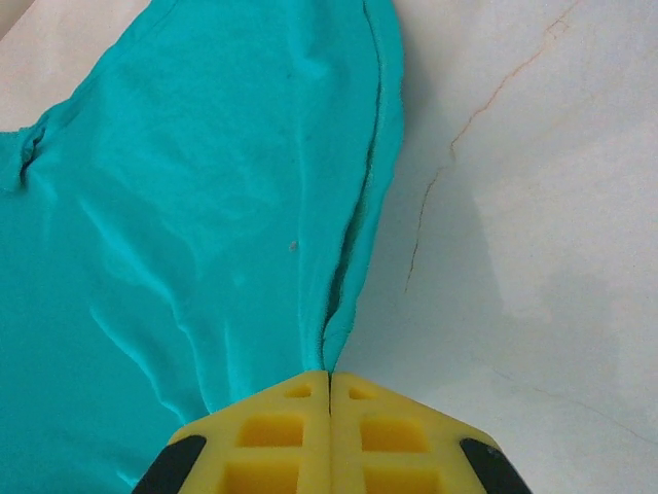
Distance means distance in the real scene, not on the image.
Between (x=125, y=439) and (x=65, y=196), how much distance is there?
0.814 ft

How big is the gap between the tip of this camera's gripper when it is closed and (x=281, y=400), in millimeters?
22

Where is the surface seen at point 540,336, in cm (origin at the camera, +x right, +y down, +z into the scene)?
(10.3, 4.3, 19.4)

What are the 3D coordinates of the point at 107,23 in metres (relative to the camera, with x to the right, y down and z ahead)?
(-0.230, -0.234, 0.419)

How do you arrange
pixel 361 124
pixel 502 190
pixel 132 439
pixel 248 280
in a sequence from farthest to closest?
pixel 132 439
pixel 248 280
pixel 361 124
pixel 502 190

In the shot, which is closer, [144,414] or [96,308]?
[144,414]

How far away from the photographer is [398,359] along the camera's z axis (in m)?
0.228

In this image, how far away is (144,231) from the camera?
33.4 cm

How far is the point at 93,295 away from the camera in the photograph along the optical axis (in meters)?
0.361

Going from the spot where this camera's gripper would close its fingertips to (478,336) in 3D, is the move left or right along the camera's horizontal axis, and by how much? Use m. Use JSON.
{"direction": "right", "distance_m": 0.077}

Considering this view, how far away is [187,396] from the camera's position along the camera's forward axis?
0.287m

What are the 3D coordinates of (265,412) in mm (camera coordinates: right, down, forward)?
(-11, 29, 72)

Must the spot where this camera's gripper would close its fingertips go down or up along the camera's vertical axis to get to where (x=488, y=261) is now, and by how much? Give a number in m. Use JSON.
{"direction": "up", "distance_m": 0.026}

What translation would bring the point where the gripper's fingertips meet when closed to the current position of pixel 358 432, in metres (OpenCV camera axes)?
(0.004, -0.003, -0.027)

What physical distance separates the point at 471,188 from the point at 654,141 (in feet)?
0.263

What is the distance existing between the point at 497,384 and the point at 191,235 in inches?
9.04

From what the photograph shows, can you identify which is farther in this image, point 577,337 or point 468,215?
point 468,215

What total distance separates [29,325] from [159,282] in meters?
0.195

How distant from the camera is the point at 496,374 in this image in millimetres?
202

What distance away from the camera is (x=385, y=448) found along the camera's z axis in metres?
0.073

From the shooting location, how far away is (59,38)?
0.467m

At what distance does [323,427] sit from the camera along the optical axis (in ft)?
0.219

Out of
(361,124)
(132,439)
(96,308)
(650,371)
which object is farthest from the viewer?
(96,308)

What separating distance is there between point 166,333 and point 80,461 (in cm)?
13.4

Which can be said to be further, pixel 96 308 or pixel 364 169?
pixel 96 308

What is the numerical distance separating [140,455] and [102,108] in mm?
322

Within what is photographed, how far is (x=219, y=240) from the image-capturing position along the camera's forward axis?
292 mm
